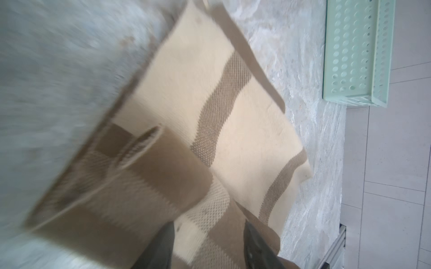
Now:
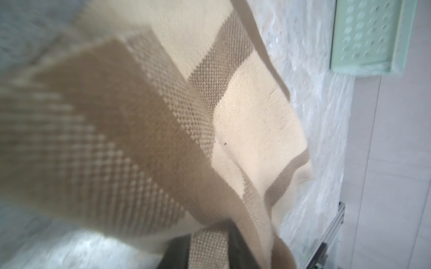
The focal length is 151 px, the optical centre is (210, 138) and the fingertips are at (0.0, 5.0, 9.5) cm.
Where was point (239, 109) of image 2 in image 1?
[243, 122]
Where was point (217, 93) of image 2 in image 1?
[226, 112]
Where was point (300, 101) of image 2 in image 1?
[297, 123]
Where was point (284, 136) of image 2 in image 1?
[280, 140]
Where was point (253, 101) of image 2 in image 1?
[254, 115]
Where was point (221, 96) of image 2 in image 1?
[229, 114]
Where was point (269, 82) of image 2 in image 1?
[266, 99]
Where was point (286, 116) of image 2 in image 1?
[281, 124]
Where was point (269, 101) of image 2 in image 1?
[267, 114]
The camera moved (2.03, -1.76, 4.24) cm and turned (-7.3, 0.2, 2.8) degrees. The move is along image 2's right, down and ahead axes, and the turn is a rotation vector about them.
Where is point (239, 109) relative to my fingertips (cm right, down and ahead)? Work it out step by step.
Same point in image 1: (243, 122)
Lens distortion: small
Without the rotation = (243, 122) rotated by (7.3, -0.2, -2.8) degrees = (242, 101)
Shift in y = 101 − 109 = -8 px, too small to triangulate
Estimated depth ≈ 14.5 cm
Right of the camera = (x − centre x) × depth / focal length = (239 − 210) × 14.5 / 151 = 2.8 cm
Down from the camera = (y − centre y) × depth / focal length = (109 − 138) × 14.5 / 151 = -2.8 cm
Offset = (right, down, depth) − fingertips = (2.8, -2.8, 14.5) − (0.0, 5.0, 9.5) = (2.8, -7.8, 5.0) cm
Between the fingers? no
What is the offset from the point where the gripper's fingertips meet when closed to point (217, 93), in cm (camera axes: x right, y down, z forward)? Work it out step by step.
Same point in image 1: (226, 112)
Lens distortion: small
Without the rotation = (226, 112) rotated by (7.3, -0.2, -2.8) degrees = (224, 91)
Shift in x = 224 − 217 = 7 px, too small to triangulate
Estimated depth ≈ 12.5 cm
Right of the camera = (x − centre x) × depth / focal length = (217 − 210) × 12.5 / 151 = 0.6 cm
Down from the camera = (y − centre y) × depth / focal length = (93 − 138) × 12.5 / 151 = -3.7 cm
Offset = (right, down, depth) − fingertips = (0.6, -3.7, 12.5) − (0.0, 5.0, 9.5) = (0.6, -8.7, 3.0) cm
Between the fingers? no
